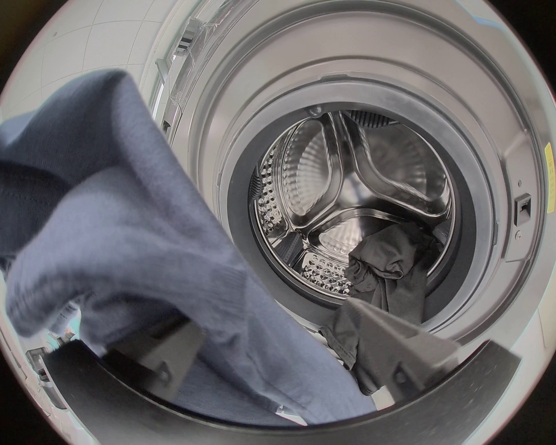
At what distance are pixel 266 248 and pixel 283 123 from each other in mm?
226

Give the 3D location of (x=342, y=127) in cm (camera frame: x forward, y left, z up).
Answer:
(31.4, -15.6, 23.4)

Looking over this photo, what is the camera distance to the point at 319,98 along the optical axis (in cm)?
8.4

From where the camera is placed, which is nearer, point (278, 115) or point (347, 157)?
point (278, 115)

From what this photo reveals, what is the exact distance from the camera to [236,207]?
216 millimetres

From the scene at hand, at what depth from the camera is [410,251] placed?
0.192 metres

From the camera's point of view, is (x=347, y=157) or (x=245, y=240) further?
(x=347, y=157)

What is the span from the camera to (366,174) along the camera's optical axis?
31.5 cm

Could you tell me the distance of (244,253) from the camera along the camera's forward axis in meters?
0.245

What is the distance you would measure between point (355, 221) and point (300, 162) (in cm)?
23.7

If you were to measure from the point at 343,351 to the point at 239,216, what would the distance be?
9.83 inches

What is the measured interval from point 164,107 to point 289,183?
0.388 meters

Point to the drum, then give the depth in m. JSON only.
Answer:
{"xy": [347, 190], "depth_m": 0.361}

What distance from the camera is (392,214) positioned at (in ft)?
1.052

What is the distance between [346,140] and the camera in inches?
12.54

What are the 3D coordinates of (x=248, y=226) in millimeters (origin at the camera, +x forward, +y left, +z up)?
(256, 53, -6)

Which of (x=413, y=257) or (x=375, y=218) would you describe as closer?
(x=413, y=257)

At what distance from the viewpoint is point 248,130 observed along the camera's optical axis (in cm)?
12.6

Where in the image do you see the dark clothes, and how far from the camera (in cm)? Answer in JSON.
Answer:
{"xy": [389, 262], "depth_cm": 21.5}
